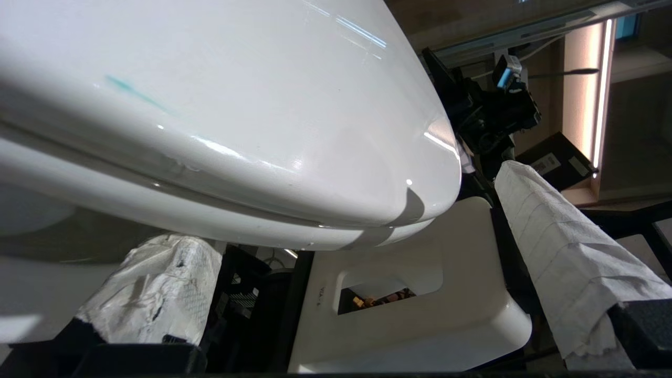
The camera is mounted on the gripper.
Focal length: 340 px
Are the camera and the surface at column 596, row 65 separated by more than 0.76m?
yes
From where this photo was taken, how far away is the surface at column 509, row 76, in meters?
approximately 0.489m
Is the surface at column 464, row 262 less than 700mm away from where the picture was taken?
yes
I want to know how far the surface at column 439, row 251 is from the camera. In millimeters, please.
approximately 356mm
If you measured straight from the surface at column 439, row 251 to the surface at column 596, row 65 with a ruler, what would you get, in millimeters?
approximately 1517mm
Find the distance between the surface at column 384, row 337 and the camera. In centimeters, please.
approximately 32.7cm
